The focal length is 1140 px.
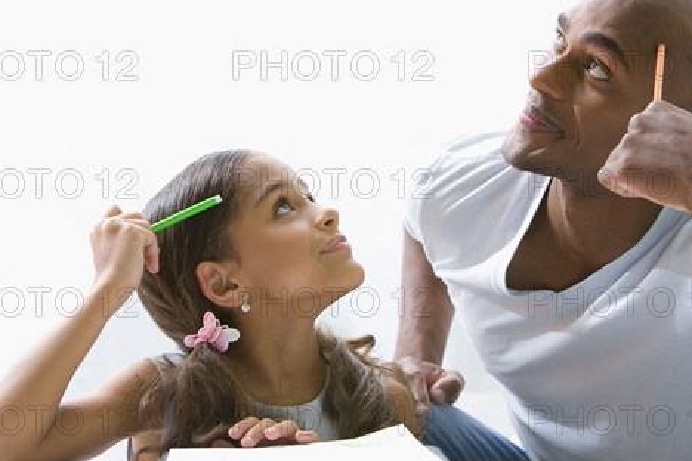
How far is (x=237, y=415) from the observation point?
4.13 ft

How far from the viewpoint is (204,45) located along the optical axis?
73.4 inches

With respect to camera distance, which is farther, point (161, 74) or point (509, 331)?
point (161, 74)

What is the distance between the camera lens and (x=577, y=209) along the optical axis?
1479 mm

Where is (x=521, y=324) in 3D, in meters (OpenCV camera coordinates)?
(0.23, 0.12, 1.48)

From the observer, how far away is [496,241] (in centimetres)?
156

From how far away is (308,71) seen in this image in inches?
74.9

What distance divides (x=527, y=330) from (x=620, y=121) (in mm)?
294

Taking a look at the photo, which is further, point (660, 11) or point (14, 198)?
point (14, 198)

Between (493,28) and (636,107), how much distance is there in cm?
55

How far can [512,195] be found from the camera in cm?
158

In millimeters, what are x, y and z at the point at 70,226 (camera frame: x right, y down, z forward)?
(-447, -6, 1864)

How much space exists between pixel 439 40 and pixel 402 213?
0.31 m

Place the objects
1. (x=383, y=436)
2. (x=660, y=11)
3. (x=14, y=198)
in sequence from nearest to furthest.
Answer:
(x=383, y=436)
(x=660, y=11)
(x=14, y=198)

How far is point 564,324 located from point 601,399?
0.11 metres

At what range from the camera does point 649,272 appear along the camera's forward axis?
1407 millimetres

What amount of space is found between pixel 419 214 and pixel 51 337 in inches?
24.6

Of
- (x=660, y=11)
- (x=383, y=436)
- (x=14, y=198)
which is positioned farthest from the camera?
(x=14, y=198)

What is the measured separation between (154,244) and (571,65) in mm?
569

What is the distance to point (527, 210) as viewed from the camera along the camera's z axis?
1563 mm

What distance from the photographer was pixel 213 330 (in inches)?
50.7

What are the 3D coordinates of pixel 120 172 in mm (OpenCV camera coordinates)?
(-362, -94, 1842)
